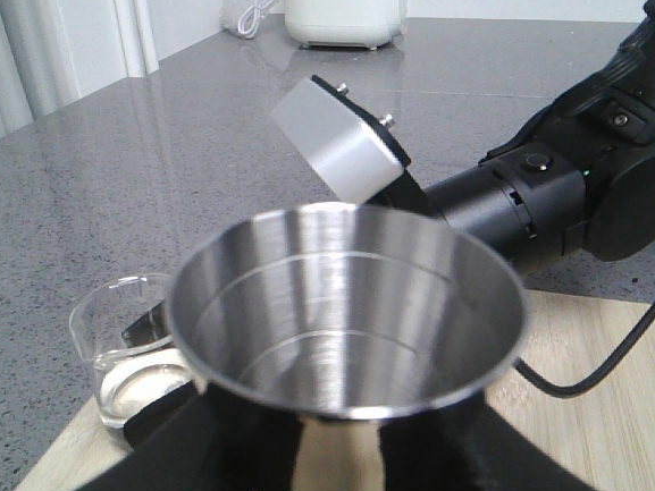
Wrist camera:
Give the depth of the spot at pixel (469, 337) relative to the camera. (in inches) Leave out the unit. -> 3.4
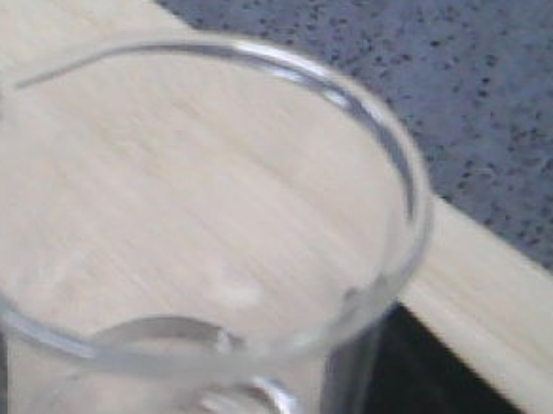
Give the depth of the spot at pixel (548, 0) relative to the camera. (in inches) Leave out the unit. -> 9.5
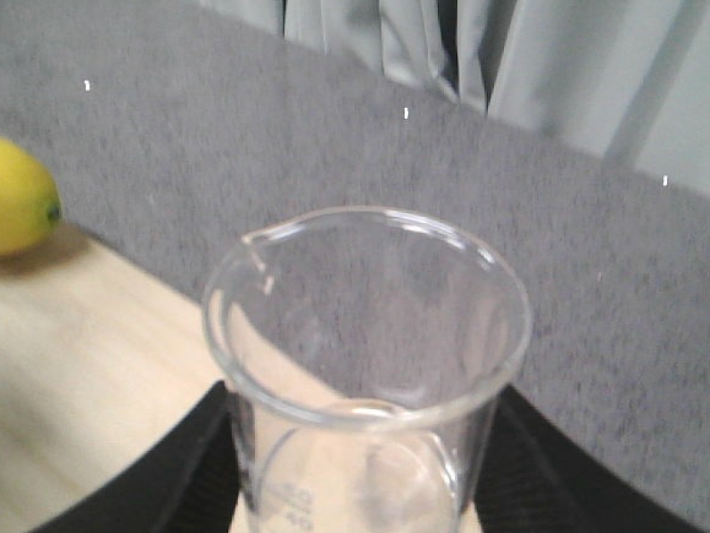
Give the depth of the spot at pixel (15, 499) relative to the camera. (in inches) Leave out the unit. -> 9.2
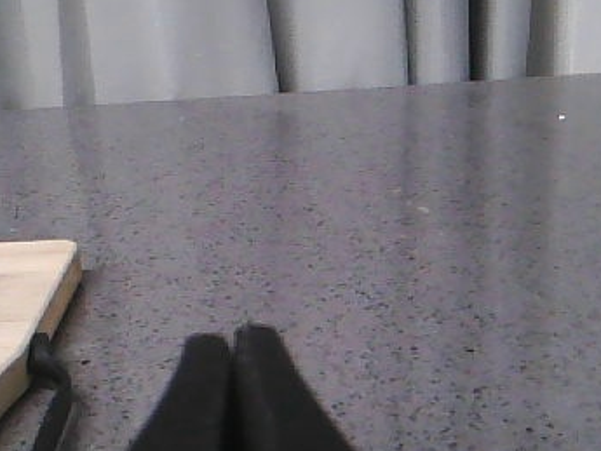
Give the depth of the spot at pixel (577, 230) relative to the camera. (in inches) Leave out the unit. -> 17.1
